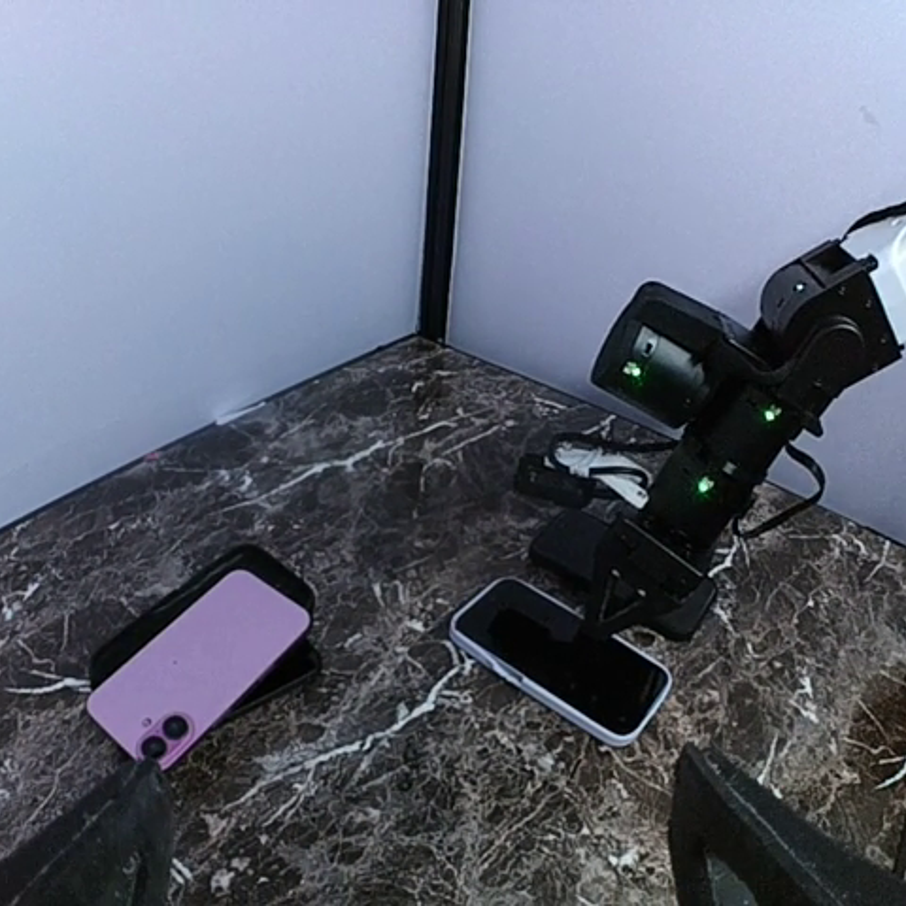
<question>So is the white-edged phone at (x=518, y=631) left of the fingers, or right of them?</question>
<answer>right</answer>
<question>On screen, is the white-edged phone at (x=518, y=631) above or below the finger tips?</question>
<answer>above</answer>
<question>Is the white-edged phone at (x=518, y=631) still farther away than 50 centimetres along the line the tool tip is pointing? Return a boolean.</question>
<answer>false</answer>
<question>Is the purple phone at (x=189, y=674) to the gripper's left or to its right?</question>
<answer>left</answer>
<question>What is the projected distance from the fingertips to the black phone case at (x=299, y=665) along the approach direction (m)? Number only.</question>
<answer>0.256</answer>
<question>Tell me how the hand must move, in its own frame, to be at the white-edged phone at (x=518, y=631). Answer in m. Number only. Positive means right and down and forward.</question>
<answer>(0.072, 0.201, 0.286)</answer>
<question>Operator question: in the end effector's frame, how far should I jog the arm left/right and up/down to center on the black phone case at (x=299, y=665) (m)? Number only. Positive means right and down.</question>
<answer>(-0.076, 0.206)</answer>
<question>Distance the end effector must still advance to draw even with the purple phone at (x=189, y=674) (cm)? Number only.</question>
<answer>21.2</answer>
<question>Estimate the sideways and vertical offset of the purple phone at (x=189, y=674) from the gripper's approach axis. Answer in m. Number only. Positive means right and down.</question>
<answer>(-0.135, 0.179)</answer>
